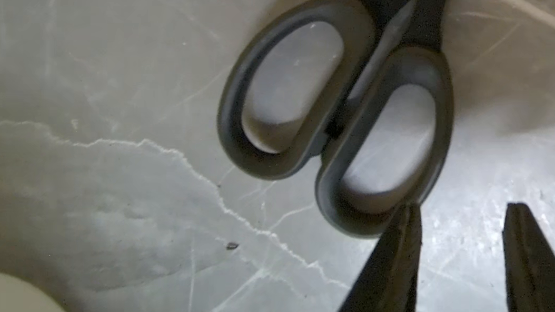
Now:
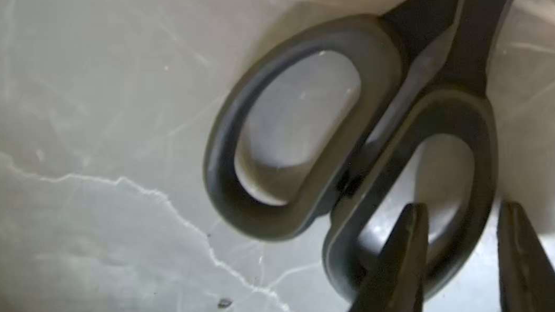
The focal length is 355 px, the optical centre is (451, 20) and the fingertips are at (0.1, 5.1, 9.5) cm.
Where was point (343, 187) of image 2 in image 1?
[330, 131]
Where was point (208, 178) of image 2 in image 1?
[221, 129]
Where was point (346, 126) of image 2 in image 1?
[331, 84]
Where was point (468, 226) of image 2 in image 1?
[432, 160]
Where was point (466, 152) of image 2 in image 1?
[428, 99]
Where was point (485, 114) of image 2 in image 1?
[442, 69]
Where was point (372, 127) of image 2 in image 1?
[352, 83]
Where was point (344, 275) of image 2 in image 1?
[331, 203]
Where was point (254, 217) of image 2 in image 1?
[258, 160]
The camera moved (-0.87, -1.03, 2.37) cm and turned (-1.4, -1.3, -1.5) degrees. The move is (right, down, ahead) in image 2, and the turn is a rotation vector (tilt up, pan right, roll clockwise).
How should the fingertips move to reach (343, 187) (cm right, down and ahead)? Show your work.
In image 1: (330, 131)
Lens distortion: small
Without the rotation = (330, 131) rotated by (1.4, 1.3, 1.5) degrees = (337, 118)
Parallax in y = 118 − 187 = -69 px
Pixels from centre = 118 − 20 = 98 px
Depth = (focal length × move down − pixels from centre × move ahead) ÷ parallax = (355 × (-1.03) − 98 × 2.37) ÷ (-69) = (-365.65 − 232.26) ÷ (-69) = -597.91 ÷ (-69) = 8.7 cm
Right of the camera ≈ -2.6 cm
Down from the camera ≈ 3.8 cm
From the fingertips = (right, down, depth) − fingertips = (-2.6, 3.8, 8.7) − (0.1, 5.1, 9.5) = (-2.7, -1.3, -0.8) cm
If I closed now, would that point be between the fingertips? maybe
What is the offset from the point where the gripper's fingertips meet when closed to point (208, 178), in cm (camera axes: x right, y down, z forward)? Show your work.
In image 1: (221, 129)
Lens distortion: small
Without the rotation = (221, 129) rotated by (1.4, 1.3, 1.5) degrees = (231, 112)
Parallax in y = 112 − 178 = -66 px
Pixels from centre = 112 − 20 = 92 px
Depth = (focal length × move down − pixels from centre × move ahead) ÷ parallax = (355 × (-1.03) − 92 × 2.37) ÷ (-66) = (-365.65 − 218.04) ÷ (-66) = -583.69 ÷ (-66) = 8.8 cm
Right of the camera ≈ -6.1 cm
Down from the camera ≈ 3.7 cm
From the fingertips = (right, down, depth) − fingertips = (-6.1, 3.7, 8.8) − (0.1, 5.1, 9.5) = (-6.2, -1.4, -0.7) cm
If I closed now, would that point be between the fingertips? no
